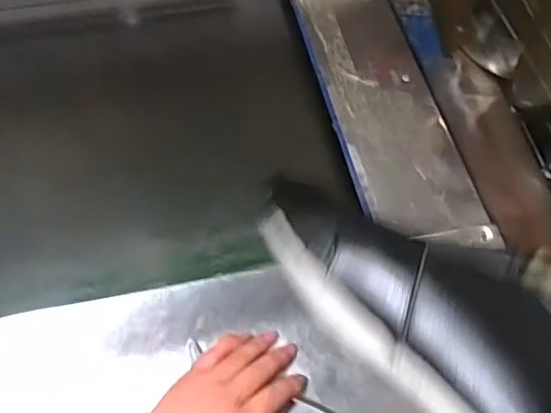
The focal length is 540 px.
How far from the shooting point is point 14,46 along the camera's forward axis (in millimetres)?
752

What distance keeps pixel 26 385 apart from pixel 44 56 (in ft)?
1.558

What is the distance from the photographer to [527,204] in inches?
27.41

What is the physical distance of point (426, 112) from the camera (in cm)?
67.2

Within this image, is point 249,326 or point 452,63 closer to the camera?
point 249,326

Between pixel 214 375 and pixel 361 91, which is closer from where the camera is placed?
pixel 214 375

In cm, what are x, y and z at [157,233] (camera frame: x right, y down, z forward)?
(-14.7, 3.2, 67.2)

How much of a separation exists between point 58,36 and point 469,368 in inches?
28.65

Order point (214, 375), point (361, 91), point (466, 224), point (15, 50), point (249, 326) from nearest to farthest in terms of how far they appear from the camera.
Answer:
point (214, 375) < point (249, 326) < point (466, 224) < point (361, 91) < point (15, 50)

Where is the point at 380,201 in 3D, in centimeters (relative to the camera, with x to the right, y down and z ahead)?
(11.9, -0.7, 61.2)

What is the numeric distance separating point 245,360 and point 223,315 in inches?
2.21

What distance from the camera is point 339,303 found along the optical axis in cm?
35.5

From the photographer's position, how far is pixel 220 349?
504 millimetres

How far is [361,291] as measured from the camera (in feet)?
1.146

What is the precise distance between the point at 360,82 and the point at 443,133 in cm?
12.1

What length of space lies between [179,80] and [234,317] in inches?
13.15

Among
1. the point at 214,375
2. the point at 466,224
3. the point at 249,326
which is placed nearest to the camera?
the point at 214,375

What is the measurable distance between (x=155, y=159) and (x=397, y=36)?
369mm

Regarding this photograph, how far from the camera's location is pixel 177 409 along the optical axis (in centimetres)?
46.9

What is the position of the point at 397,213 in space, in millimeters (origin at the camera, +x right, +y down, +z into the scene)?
(137, 6, 607)

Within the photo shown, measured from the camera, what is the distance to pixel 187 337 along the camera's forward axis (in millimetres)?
525

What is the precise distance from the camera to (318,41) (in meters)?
0.706

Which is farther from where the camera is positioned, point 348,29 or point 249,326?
point 348,29
